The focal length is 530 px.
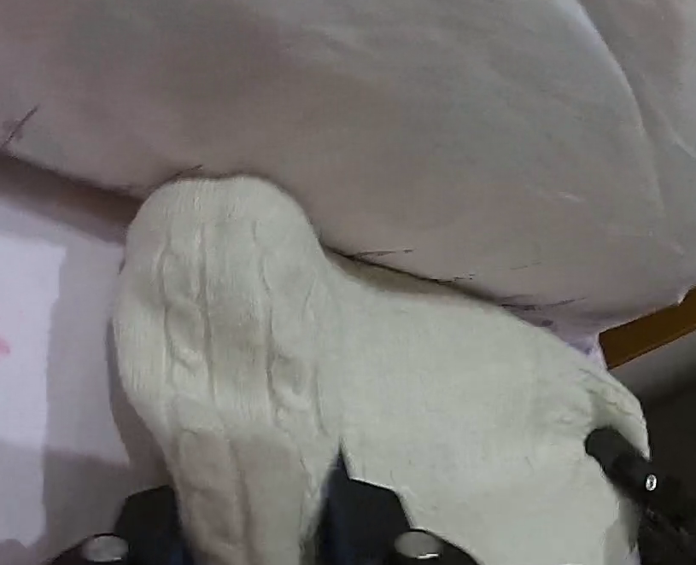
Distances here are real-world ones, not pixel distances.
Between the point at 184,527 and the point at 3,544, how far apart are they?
1.57 inches

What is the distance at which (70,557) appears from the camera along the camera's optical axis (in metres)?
0.066

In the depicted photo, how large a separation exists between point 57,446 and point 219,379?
41 millimetres

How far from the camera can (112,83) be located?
0.302ft

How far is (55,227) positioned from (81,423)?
5.2 centimetres

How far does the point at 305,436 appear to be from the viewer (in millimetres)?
109

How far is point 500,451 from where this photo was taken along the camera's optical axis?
0.198 m

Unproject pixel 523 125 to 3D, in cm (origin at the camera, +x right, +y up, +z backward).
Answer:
(4.3, 3.8, -11.8)

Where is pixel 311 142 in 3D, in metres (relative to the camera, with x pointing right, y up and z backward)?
(-0.008, 0.032, -0.115)

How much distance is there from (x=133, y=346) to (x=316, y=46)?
0.232 ft

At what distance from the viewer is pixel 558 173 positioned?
5.35 inches

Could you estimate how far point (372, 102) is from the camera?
4.17 inches

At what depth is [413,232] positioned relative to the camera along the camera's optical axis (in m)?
0.157

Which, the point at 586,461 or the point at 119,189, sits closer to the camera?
the point at 119,189

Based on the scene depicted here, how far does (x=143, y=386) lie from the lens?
0.324ft

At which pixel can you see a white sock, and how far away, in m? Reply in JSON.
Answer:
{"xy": [266, 341], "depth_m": 0.114}

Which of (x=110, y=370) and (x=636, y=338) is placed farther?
(x=636, y=338)

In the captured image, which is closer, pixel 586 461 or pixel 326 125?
pixel 326 125
